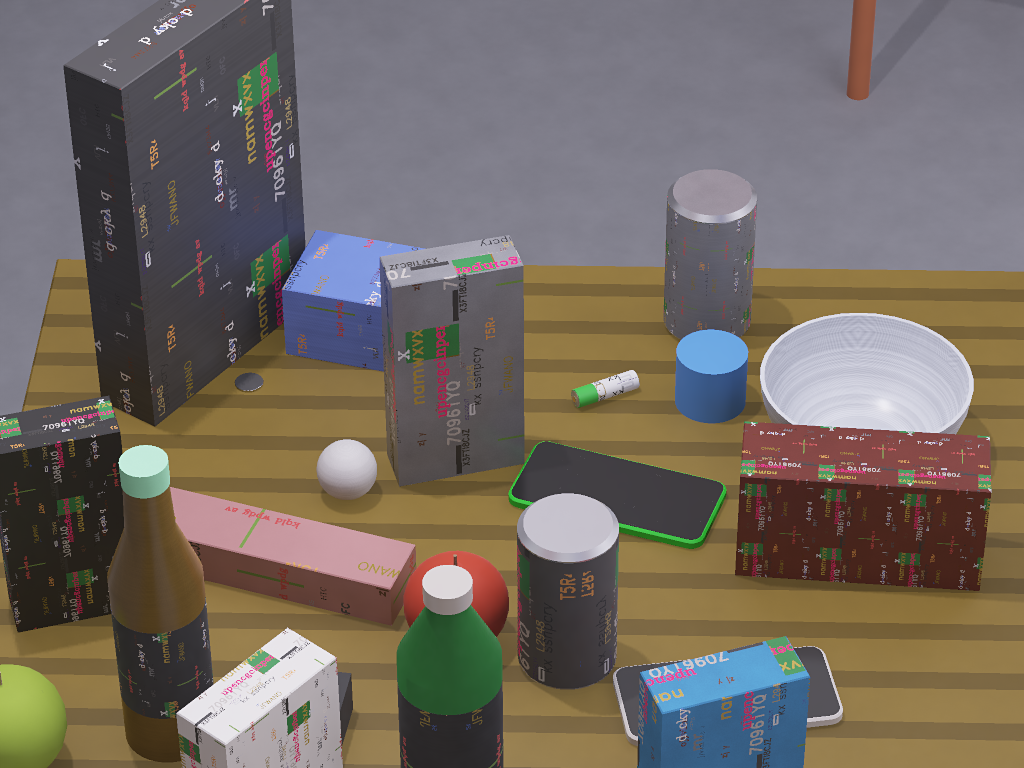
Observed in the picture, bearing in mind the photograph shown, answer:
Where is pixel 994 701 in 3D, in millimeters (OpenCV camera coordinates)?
(318, 209, 2090)

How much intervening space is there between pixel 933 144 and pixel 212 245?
1.75 m

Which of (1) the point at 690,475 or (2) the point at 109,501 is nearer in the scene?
(2) the point at 109,501

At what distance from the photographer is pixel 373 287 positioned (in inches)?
92.06

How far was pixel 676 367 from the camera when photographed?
2309 mm

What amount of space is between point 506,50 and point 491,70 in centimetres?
4.9

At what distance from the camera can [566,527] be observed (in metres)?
2.04

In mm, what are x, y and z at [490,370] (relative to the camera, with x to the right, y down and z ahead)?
(-15, -9, 2215)

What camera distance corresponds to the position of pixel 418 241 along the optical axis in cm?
371.7

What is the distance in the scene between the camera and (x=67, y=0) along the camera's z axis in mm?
4128

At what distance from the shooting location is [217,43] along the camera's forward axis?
86.54 inches

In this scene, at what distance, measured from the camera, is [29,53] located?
13.227 ft

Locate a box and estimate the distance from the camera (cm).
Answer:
(863, 506), 213.4 cm

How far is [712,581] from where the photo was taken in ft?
7.16

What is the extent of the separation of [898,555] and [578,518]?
9.74 inches

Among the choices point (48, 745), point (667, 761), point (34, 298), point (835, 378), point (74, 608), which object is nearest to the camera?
point (667, 761)

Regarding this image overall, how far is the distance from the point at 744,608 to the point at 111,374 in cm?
50.0

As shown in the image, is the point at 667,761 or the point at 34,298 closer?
the point at 667,761
